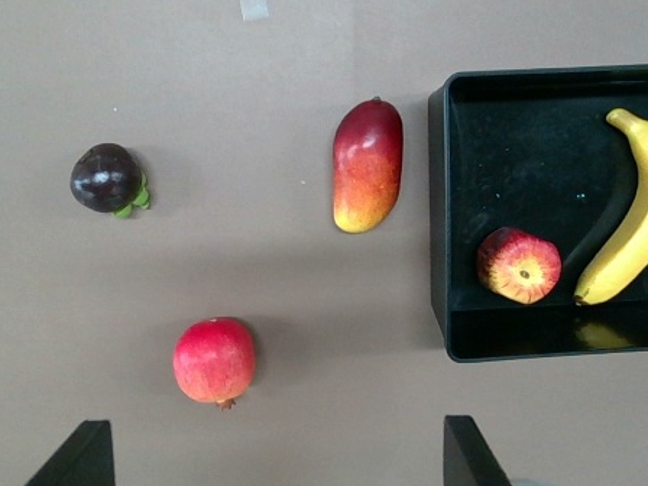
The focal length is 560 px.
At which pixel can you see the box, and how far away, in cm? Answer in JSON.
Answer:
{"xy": [441, 229], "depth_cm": 47.7}

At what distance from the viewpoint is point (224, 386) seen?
0.516 m

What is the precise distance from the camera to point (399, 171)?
0.503 meters

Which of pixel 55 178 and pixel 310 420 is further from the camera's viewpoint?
pixel 310 420

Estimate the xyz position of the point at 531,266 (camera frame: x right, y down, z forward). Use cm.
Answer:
(18.6, 2.1, 50.5)

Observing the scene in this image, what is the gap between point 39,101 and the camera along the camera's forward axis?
1.692ft

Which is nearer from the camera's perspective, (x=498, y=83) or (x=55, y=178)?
(x=498, y=83)

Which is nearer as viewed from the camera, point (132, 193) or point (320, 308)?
point (132, 193)

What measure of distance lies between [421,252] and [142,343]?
0.298 m

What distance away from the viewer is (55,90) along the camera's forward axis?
1.686ft

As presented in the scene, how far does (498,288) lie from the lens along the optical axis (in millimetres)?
513

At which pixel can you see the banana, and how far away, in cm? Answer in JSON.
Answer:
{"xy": [644, 209], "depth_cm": 53.4}

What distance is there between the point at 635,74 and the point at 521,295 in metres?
0.214

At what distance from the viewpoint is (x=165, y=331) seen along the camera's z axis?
0.570 metres

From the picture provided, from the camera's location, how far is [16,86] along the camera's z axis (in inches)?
20.15

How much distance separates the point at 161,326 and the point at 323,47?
1.042ft

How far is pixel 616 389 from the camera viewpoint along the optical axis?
60.8 centimetres

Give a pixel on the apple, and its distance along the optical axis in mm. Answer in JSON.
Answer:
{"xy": [518, 266], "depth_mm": 505}

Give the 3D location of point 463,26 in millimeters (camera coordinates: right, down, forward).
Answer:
(131, -203, 518)

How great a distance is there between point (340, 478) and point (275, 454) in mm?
76
